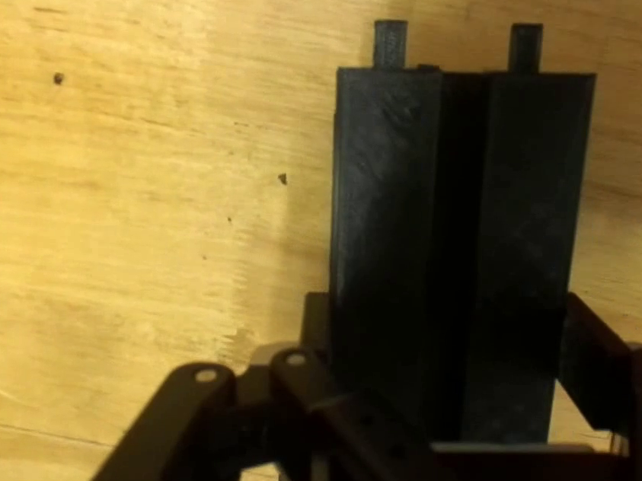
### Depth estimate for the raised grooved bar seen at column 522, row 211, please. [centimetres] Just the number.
14.5

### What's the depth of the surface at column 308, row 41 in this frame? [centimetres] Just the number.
20.3

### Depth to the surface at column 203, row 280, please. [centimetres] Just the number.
23.6

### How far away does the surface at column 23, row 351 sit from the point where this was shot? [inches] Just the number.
10.1

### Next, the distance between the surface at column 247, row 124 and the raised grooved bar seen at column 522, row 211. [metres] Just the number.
0.113

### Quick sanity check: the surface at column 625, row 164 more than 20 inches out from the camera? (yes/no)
No.

